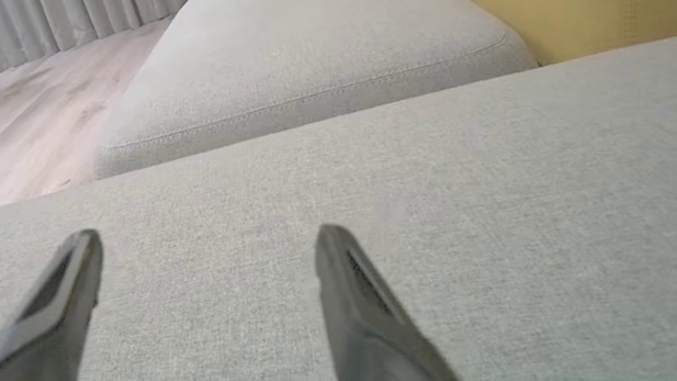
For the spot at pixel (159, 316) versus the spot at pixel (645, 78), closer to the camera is the spot at pixel (159, 316).
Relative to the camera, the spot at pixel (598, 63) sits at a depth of 462 millimetres.
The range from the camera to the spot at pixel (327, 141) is 414 millimetres.
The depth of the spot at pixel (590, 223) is 275 millimetres.
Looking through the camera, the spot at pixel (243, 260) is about 288 millimetres away.
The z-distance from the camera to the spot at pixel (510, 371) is 213 millimetres.
